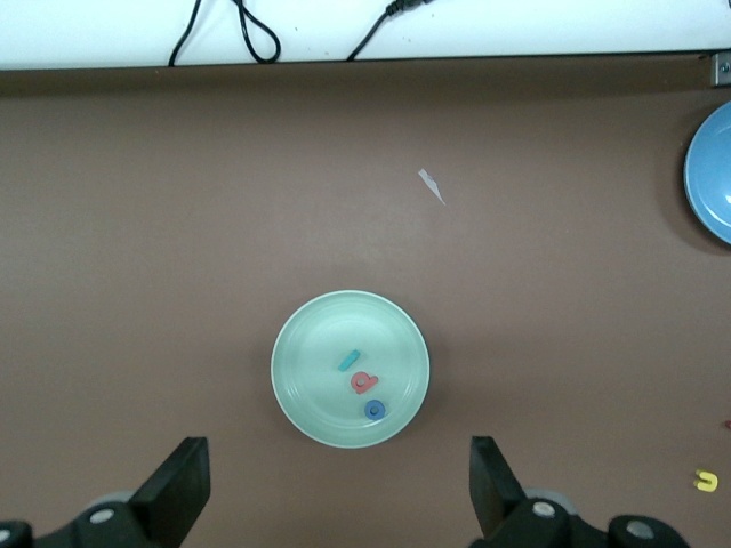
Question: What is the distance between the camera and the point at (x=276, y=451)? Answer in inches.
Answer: 22.7

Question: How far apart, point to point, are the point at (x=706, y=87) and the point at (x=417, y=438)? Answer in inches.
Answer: 23.0

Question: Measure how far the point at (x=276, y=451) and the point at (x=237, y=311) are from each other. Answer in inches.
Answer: 7.5

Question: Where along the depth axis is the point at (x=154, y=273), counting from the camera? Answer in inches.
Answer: 22.8

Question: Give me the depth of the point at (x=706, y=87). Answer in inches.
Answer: 22.1

